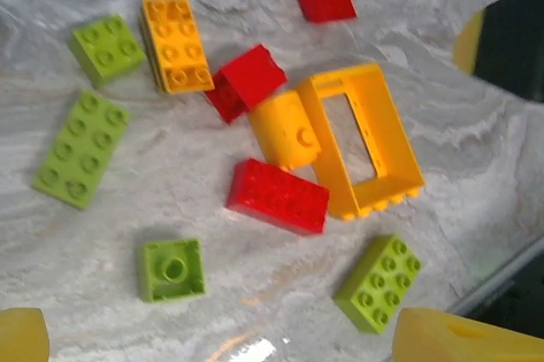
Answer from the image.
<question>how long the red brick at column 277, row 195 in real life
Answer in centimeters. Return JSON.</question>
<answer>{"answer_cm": 6.5}</answer>
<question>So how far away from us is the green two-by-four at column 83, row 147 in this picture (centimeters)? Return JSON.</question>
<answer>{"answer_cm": 25.2}</answer>
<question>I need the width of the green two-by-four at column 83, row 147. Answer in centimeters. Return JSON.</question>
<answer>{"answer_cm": 3.1}</answer>
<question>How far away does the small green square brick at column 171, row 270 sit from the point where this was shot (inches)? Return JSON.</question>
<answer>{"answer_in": 9.9}</answer>
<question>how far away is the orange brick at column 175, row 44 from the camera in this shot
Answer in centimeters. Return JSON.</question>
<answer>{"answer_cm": 28.1}</answer>
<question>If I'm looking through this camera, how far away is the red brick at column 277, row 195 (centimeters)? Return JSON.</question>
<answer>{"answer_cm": 28.4}</answer>
